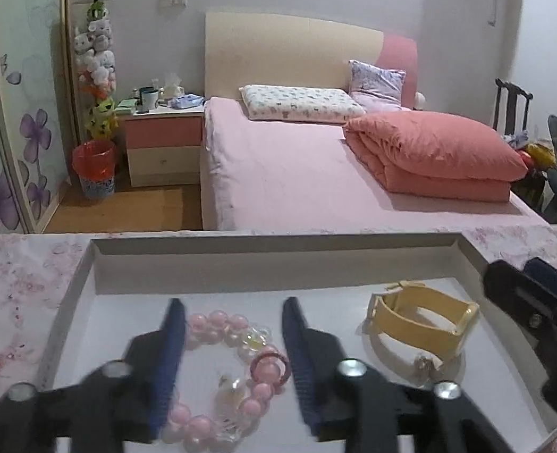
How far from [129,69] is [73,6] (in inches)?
23.11

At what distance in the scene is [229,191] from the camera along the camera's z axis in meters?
1.007

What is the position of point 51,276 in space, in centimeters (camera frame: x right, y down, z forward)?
(-18.5, 4.2, 22.0)

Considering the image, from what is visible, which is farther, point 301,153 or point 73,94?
point 73,94

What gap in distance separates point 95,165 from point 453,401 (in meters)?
1.850

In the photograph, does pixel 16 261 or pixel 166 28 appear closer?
pixel 16 261

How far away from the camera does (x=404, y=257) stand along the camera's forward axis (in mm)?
274

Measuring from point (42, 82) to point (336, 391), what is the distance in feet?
6.270

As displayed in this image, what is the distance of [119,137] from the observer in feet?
5.677

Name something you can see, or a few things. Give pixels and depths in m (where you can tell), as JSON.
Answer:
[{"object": "yellow watch", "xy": [421, 323]}, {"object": "pink bead bracelet", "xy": [230, 382]}, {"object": "white tray", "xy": [70, 307], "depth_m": 0.170}]

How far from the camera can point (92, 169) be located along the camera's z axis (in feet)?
5.108

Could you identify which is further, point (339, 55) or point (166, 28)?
point (339, 55)

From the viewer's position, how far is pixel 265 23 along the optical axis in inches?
67.65

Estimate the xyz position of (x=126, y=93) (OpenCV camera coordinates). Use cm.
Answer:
(-94.2, -85.2, 178.9)

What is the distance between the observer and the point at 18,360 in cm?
15.1

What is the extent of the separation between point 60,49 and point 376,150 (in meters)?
1.838

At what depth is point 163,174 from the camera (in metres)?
1.793

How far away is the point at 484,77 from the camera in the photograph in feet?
7.375
